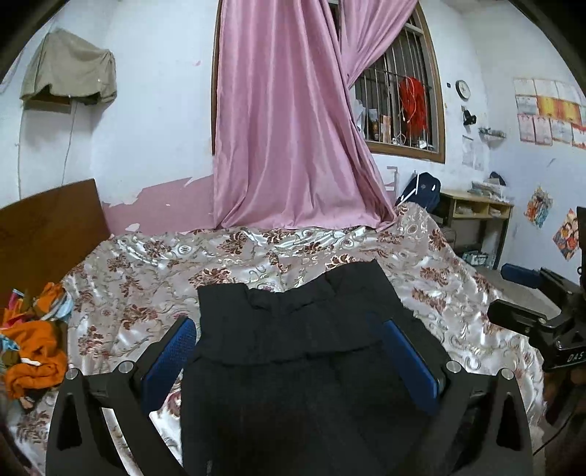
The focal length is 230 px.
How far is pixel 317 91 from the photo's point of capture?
3.359 feet

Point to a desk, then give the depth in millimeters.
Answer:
[476, 216], 1257 millimeters

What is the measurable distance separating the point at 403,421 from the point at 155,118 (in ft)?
5.57

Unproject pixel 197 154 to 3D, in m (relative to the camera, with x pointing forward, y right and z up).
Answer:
(1.178, -0.548, 0.603)

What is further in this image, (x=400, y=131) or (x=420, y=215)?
(x=400, y=131)

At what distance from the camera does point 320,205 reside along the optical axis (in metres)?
1.33

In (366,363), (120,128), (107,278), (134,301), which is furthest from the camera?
(120,128)

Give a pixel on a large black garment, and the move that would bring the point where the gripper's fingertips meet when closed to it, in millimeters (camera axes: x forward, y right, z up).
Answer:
(300,351), offset (266, 21, -147)

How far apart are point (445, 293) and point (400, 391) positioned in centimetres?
51.3

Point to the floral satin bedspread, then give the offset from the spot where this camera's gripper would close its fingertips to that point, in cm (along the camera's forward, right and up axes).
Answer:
(256, 256), offset (75.0, -13.1, 2.9)

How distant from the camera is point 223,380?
13.66 inches

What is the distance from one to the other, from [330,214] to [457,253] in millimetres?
1504

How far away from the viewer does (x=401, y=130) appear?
1.36m

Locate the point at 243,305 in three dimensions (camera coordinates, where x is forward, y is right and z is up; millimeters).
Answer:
(534, -112, -123)

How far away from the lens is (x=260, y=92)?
3.308 ft

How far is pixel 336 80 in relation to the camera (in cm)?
96.8

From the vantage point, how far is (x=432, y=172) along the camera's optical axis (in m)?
1.46

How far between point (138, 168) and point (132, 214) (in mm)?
310

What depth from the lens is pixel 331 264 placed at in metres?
0.74

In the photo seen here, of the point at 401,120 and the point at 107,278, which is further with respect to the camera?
the point at 401,120

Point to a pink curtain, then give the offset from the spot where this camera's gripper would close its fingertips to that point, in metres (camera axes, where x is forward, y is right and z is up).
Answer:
(289, 146), offset (1.076, -0.002, 0.667)
